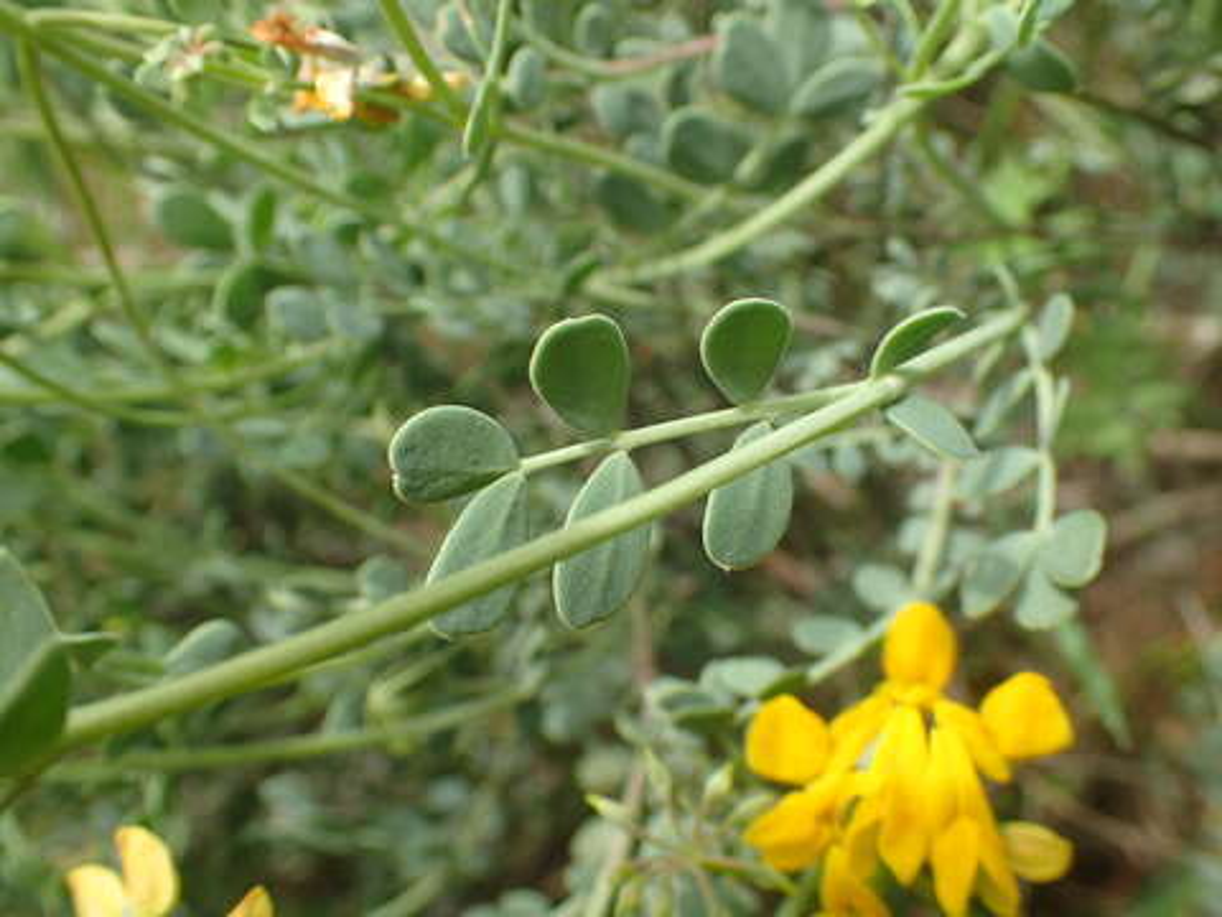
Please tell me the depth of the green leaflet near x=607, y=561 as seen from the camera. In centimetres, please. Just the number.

14.1

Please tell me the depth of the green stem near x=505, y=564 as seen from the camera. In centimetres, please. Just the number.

13.1

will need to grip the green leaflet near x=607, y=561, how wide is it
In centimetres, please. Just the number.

0.6

